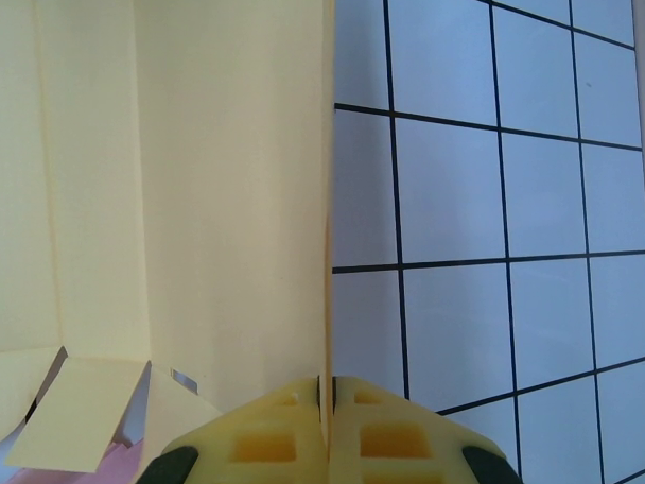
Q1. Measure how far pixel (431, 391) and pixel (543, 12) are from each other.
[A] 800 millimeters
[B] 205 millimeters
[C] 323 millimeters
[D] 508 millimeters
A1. [C] 323 millimeters

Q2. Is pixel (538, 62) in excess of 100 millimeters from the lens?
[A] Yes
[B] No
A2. [A] Yes

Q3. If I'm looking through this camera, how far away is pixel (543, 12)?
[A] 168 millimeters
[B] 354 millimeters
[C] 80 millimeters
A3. [B] 354 millimeters

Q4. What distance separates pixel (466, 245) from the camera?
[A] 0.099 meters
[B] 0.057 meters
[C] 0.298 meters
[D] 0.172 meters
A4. [C] 0.298 meters

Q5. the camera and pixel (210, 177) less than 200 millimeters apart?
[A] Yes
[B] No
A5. [A] Yes

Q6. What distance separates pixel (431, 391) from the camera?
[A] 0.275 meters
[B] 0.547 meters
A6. [A] 0.275 meters

